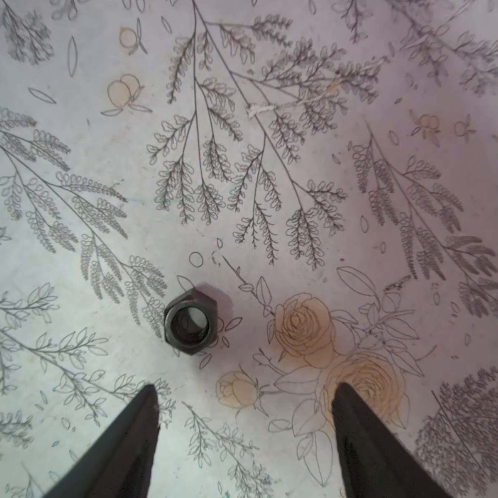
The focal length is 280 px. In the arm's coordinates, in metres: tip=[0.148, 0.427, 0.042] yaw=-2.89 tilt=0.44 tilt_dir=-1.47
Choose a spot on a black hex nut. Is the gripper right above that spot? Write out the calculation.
Black hex nut: pixel (191, 321)
Spot straight below the gripper: (238, 362)
Gap right in the picture ≈ -0.020 m
Gap up in the picture ≈ 0.018 m
Picture right, in the arm's axes = (cos(yaw), sin(yaw)) = (cos(-2.89), sin(-2.89)) = (-0.969, -0.249)
Picture up, in the arm's axes = (-sin(yaw), cos(yaw)) = (0.249, -0.969)
Move = gap right × picture right + gap up × picture up = -0.020 × (-0.969, -0.249) + 0.018 × (0.249, -0.969) = (0.024, -0.012) m
New position = tip + move = (0.148, 0.427) + (0.024, -0.012) = (0.172, 0.415) m
Length of the move = √(0.024² + (-0.012)²) = 0.027 m
Lined up (within 0.02 m)? 0.027 ≥ 0.02, so no
